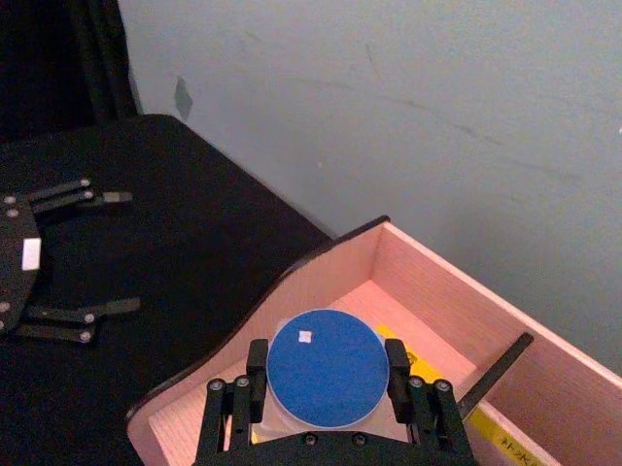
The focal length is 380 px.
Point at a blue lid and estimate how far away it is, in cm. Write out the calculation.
Position in the image: (327, 358)
Edge pixels: (284, 326), (370, 412)
Size in pixels = √((370 − 284)² + (412 − 326)²) = 122 px
Physical size ≈ 4.5 cm
Distance = focal length × physical size / size in pixels = 380 × 4.5 / 122 = 14.0 cm
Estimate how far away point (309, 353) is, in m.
0.15
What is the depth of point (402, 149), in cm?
33.7
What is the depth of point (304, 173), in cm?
46.4
